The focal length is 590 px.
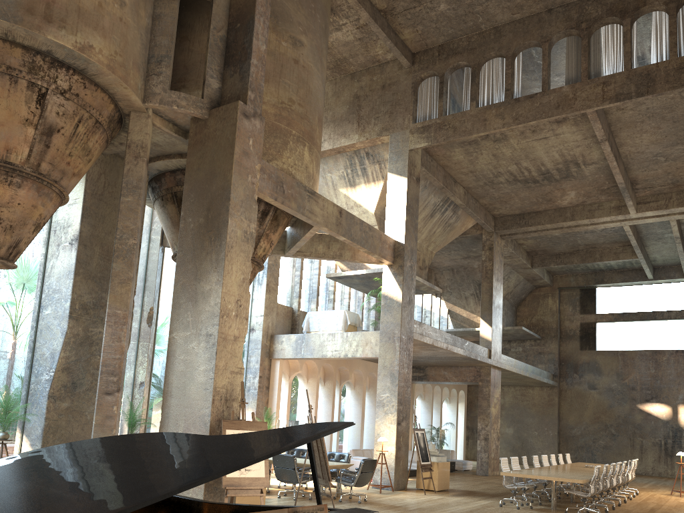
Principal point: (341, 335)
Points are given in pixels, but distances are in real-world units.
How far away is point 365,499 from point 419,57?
11571mm

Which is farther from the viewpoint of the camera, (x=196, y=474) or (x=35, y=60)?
(x=35, y=60)

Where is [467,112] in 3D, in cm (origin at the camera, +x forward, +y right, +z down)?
(1471, 315, -559)

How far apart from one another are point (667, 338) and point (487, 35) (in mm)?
45262

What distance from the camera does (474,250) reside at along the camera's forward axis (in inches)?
948

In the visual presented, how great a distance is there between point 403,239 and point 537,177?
5778 millimetres

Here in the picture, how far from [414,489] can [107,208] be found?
9.61m

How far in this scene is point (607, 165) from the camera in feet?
55.8

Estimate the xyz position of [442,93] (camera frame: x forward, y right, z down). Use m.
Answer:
(15.19, 2.60, -6.28)

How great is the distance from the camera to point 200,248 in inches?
360

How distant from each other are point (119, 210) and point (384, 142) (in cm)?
924

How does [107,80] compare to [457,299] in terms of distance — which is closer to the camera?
[107,80]

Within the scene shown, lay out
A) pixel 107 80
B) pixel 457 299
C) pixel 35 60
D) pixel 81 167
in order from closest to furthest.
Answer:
pixel 35 60
pixel 107 80
pixel 81 167
pixel 457 299

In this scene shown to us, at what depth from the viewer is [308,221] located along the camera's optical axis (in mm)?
12265

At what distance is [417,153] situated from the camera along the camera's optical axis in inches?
626

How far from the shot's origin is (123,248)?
9.13m

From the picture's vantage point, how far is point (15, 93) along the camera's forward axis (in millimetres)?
8011

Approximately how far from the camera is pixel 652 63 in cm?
1246

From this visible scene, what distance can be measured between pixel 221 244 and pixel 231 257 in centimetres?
24

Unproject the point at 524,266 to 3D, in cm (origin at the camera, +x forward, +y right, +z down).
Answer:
(2589, 803, -307)

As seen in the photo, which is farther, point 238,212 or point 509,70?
point 509,70

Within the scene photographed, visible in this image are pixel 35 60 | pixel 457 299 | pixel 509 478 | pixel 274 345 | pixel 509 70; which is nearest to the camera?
pixel 35 60

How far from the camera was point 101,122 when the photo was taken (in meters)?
9.13
